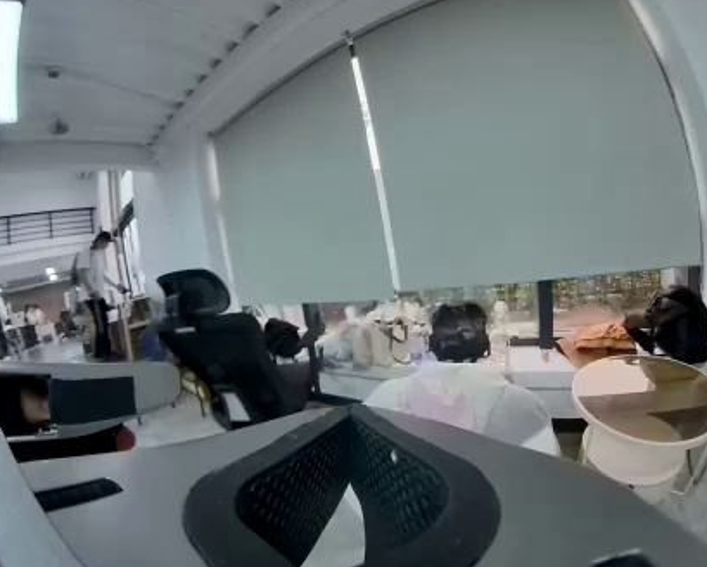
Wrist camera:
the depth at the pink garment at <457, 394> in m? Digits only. 1.06
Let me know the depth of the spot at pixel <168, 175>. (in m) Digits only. 2.51
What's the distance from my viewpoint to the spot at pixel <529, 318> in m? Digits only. 1.48
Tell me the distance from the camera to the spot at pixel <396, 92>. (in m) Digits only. 1.35
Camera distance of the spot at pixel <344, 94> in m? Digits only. 1.51
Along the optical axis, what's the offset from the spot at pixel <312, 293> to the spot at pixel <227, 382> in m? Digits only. -0.93
